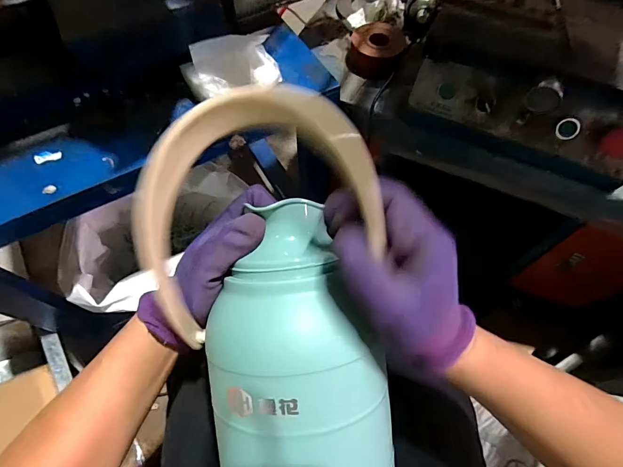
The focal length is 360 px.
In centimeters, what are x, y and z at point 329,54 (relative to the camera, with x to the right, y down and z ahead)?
(3.5, -34.8, 69.4)

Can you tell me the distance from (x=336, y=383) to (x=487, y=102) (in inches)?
19.51

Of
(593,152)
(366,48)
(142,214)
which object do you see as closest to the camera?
(142,214)

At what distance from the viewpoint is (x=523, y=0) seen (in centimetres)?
48.8

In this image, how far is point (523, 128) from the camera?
54.8cm

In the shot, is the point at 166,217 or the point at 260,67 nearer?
the point at 166,217

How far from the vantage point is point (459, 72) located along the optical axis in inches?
21.31

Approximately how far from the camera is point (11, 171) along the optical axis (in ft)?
1.55

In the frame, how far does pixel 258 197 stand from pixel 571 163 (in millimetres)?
512

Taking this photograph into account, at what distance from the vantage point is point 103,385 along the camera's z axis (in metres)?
0.27

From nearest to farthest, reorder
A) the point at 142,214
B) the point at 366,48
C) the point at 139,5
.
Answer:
the point at 142,214 < the point at 139,5 < the point at 366,48

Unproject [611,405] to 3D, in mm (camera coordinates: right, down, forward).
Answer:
(211, 121, 251)

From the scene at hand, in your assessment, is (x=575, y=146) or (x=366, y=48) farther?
(x=366, y=48)

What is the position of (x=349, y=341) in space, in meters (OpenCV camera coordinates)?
(0.027, 0.076, 0.251)

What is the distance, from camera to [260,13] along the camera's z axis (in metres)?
0.58

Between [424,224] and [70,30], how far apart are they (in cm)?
52.8

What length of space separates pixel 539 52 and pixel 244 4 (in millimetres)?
431

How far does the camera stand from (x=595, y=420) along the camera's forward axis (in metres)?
0.23

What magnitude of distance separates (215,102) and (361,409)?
22.7cm

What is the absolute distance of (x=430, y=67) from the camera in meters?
0.55

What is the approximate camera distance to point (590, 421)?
235 millimetres

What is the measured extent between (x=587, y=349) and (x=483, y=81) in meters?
0.79

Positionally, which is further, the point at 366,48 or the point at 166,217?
the point at 366,48
